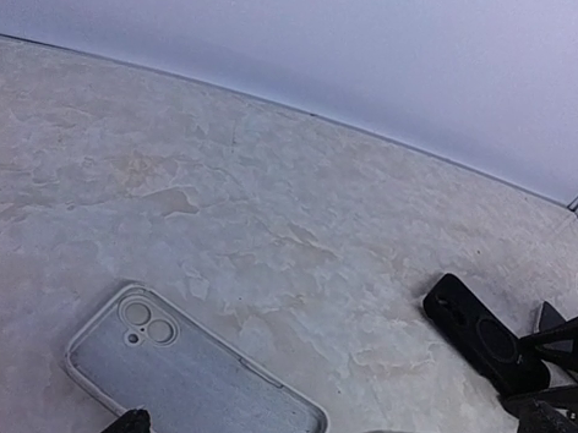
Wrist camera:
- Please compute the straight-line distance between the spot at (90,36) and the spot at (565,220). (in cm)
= 81.8
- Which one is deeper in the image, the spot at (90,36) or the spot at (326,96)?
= spot at (326,96)
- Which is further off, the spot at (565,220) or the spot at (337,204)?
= spot at (565,220)
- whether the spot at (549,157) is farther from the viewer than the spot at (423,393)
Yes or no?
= Yes.
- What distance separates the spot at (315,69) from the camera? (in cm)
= 52.1
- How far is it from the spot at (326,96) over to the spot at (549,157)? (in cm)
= 45.0
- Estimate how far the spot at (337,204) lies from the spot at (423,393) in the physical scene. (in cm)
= 19.5
